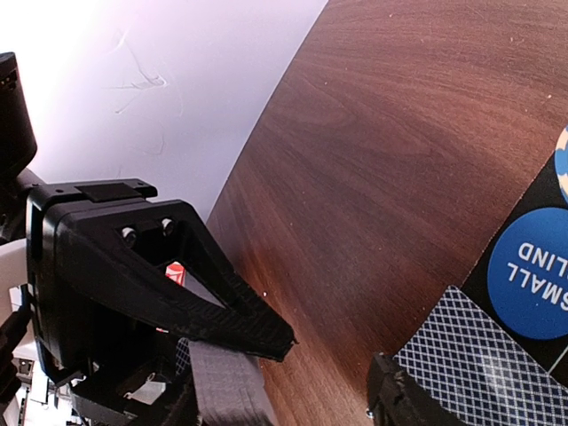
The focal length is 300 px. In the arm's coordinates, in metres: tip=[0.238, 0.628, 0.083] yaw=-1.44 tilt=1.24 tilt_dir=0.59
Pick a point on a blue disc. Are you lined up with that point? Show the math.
Blue disc: pixel (527, 272)
Going straight down, the gripper lands at: (293, 372)
Offset right in the picture ≈ 0.070 m
Offset up in the picture ≈ 0.021 m
Picture right, in the arm's axes = (cos(yaw), sin(yaw)) = (cos(-1.44), sin(-1.44)) = (0.130, -0.991)
Picture up, in the arm's axes = (-sin(yaw), cos(yaw)) = (0.991, 0.130)
Move = offset right × picture right + offset up × picture up = 0.070 × (0.130, -0.991) + 0.021 × (0.991, 0.130) = (0.030, -0.067) m
New position = tip + move = (0.238, 0.628) + (0.030, -0.067) = (0.268, 0.561) m
Length of the move = √(0.030² + (-0.067)²) = 0.073 m
Lined up (within 0.02 m)? 0.073 ≥ 0.02, so no
